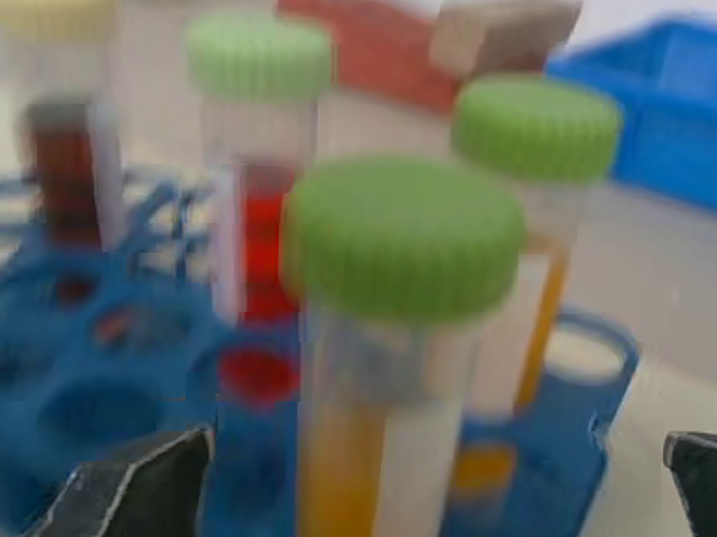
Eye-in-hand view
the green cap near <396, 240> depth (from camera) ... 9.5 cm.
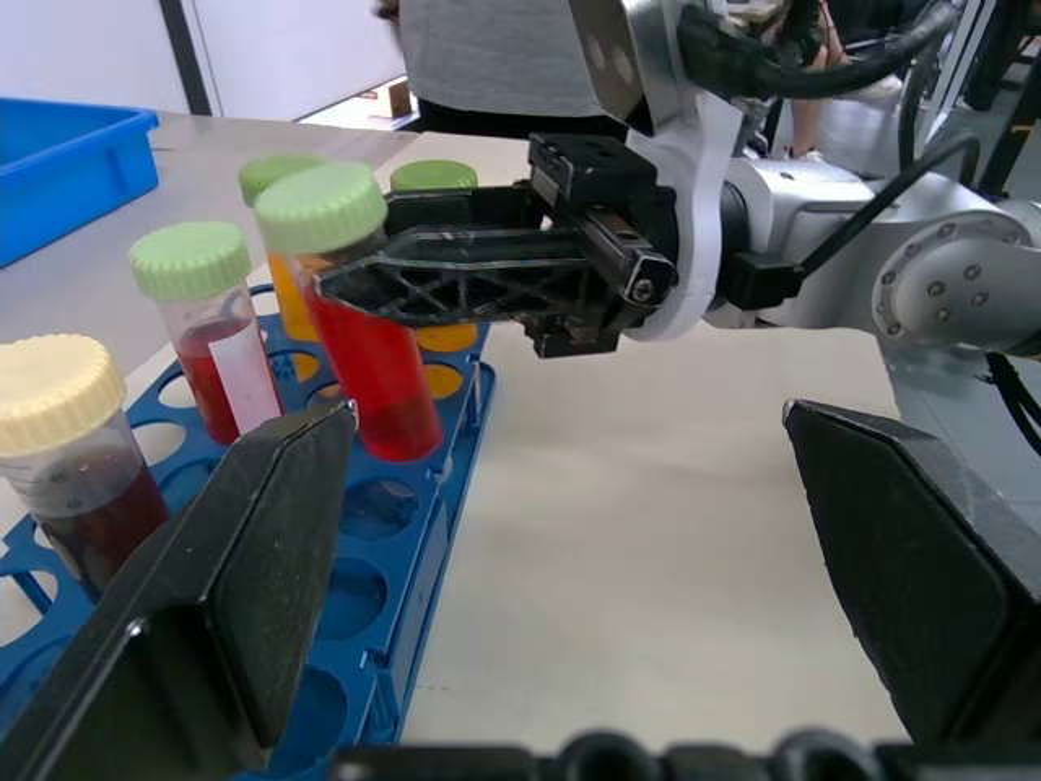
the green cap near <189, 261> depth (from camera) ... 19.4 cm.
